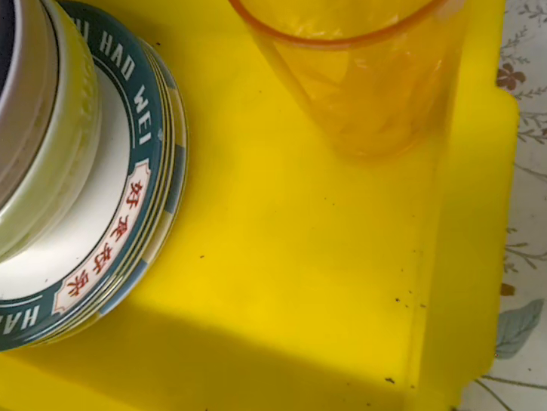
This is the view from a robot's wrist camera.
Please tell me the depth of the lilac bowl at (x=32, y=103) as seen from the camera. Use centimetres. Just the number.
20.0
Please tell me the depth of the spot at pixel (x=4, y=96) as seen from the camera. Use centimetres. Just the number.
18.7
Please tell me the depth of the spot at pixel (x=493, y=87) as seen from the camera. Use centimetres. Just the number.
17.9
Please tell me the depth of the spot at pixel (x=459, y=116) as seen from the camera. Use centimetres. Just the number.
17.9
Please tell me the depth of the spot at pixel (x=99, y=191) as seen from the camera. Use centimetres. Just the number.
28.2
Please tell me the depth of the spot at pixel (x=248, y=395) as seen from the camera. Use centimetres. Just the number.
26.8
